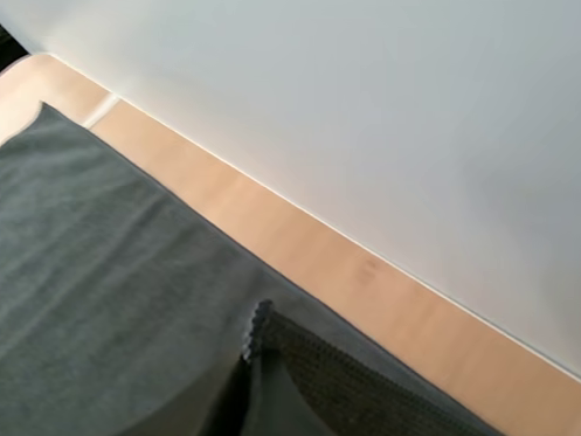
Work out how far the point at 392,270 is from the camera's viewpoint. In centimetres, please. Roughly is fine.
28

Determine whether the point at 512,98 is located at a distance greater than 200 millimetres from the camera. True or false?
False

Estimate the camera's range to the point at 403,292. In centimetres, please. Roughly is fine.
27

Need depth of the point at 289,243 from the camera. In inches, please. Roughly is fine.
12

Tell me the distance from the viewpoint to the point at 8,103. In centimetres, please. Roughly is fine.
55

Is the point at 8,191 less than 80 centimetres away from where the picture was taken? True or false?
True

